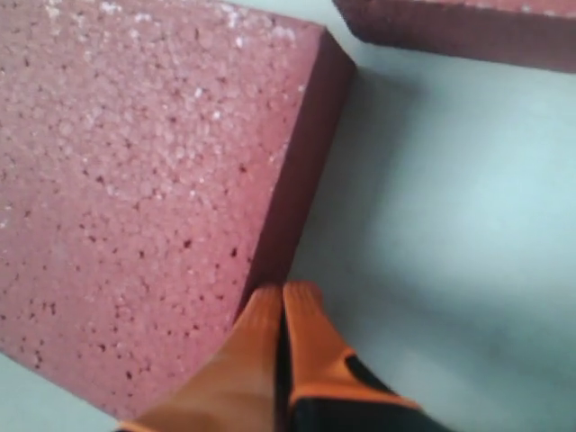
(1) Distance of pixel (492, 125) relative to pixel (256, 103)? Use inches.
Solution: 3.0 inches
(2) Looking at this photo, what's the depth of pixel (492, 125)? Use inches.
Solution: 5.4 inches
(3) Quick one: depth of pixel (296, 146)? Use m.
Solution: 0.112 meters
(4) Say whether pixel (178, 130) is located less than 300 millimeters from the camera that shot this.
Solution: Yes
